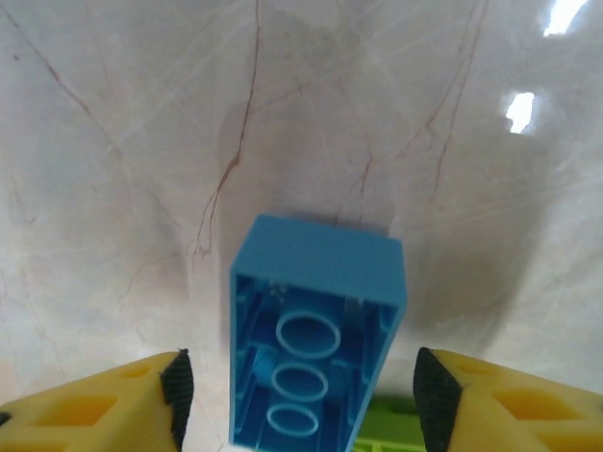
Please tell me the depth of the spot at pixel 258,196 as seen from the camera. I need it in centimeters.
8.5 centimetres.
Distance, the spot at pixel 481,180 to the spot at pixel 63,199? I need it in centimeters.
About 9.8 centimetres.
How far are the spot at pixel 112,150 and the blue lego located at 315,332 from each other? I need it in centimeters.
It's about 6.1 centimetres.
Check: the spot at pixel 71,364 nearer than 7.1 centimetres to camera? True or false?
false
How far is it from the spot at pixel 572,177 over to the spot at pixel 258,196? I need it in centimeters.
About 6.2 centimetres, straight-line.
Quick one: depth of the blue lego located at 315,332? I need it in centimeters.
7.6 centimetres, roughly.
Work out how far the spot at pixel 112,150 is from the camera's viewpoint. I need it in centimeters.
About 8.5 centimetres from the camera.
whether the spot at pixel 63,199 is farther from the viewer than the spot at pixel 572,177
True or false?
true
